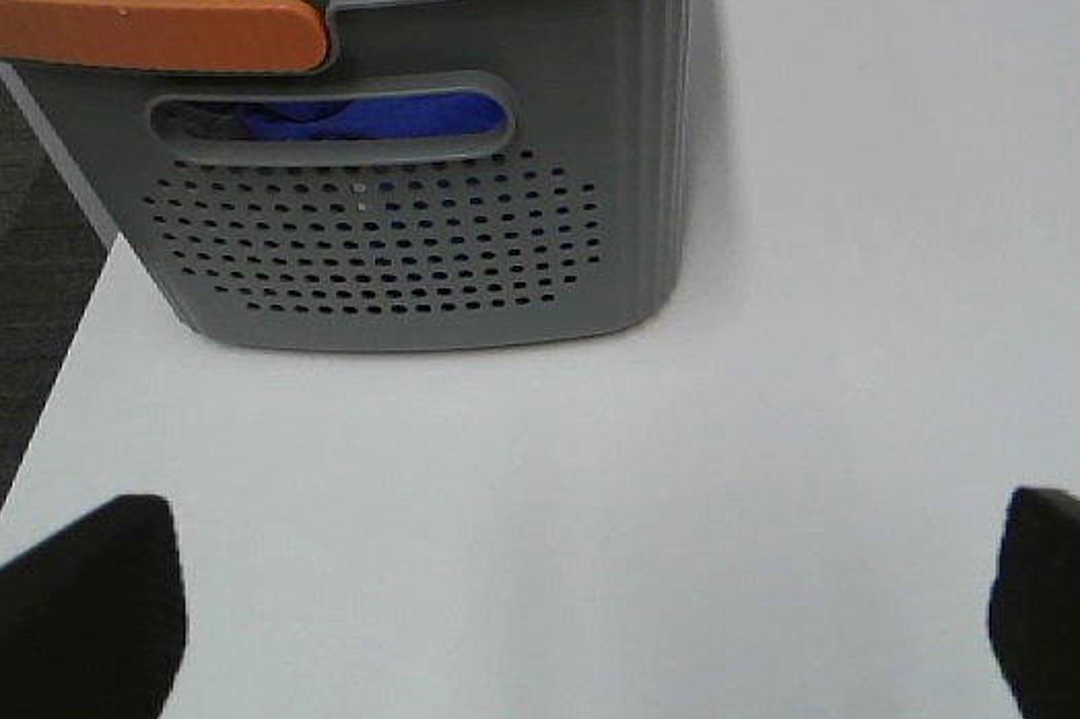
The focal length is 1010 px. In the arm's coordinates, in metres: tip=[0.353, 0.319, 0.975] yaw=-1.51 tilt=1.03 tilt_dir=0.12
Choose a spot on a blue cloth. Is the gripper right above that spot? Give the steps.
Blue cloth: at (339, 118)
Going straight down, the gripper lands: below the image
Error right in the image: about -0.093 m
Error up in the image: about 0.214 m
Image right, in the arm's axes = (cos(yaw), sin(yaw)) = (cos(-1.51), sin(-1.51)) = (0.061, -0.998)
Image up, in the arm's axes = (-sin(yaw), cos(yaw)) = (0.998, 0.061)
Move = error right * image right + error up * image up = -0.093 * (0.061, -0.998) + 0.214 * (0.998, 0.061) = (0.208, 0.106) m
New position = tip + move = (0.353, 0.319) + (0.208, 0.106) = (0.561, 0.425) m
Length of the move = sqrt(0.208^2 + 0.106^2) = 0.233 m
Lined up (within 0.02 m)? 0.233 >= 0.02, so no
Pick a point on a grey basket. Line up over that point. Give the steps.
Grey basket: at (419, 237)
Going straight down, the gripper lands: below the image
Error right in the image: about -0.076 m
Error up in the image: about 0.206 m
Image right, in the arm's axes = (cos(yaw), sin(yaw)) = (cos(-1.51), sin(-1.51)) = (0.061, -0.998)
Image up, in the arm's axes = (-sin(yaw), cos(yaw)) = (0.998, 0.061)
Move = error right * image right + error up * image up = -0.076 * (0.061, -0.998) + 0.206 * (0.998, 0.061) = (0.201, 0.088) m
New position = tip + move = (0.353, 0.319) + (0.201, 0.088) = (0.554, 0.407) m
Length of the move = sqrt(0.201^2 + 0.088^2) = 0.219 m
Lined up before the move (within 0.02 m)? 0.219 >= 0.02, so no
